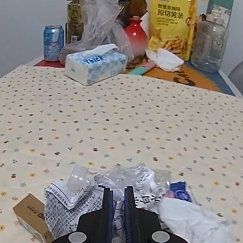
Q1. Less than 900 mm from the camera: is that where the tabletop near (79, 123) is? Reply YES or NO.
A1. YES

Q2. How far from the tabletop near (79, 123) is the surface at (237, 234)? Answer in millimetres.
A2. 303

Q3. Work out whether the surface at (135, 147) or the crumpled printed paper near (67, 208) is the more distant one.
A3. surface at (135, 147)

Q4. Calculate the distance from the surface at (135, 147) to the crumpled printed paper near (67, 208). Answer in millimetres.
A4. 228

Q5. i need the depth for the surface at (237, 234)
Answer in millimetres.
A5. 220

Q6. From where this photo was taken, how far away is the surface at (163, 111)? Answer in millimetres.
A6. 459

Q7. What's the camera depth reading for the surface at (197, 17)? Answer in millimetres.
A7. 780

